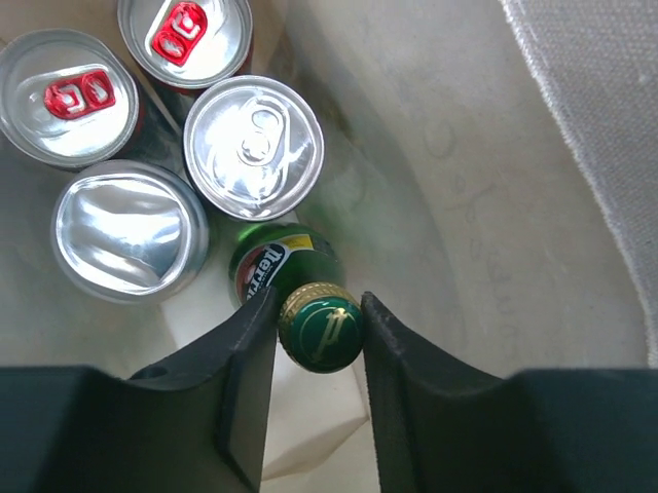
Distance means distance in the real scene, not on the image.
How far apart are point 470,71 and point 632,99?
3.9 cm

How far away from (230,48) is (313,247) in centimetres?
9.2

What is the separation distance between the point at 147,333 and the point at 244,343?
0.637ft

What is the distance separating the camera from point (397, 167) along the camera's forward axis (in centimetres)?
16.5

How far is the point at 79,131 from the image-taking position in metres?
0.153

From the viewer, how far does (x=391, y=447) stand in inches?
3.08

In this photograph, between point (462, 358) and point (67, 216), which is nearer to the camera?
point (67, 216)

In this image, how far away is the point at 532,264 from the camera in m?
0.128

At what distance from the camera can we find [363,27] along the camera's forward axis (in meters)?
0.130

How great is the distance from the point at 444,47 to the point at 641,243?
6.8 cm

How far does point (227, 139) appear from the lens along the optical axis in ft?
0.497

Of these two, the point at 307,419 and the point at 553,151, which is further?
the point at 307,419

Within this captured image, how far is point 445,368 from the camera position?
0.078 meters

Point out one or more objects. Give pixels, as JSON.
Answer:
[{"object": "green glass bottle", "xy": [322, 334]}]

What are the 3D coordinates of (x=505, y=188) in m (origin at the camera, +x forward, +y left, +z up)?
(0.120, -0.055, 0.019)

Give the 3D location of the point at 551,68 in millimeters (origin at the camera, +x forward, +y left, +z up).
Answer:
(85, -49, 39)

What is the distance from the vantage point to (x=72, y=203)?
0.140 meters
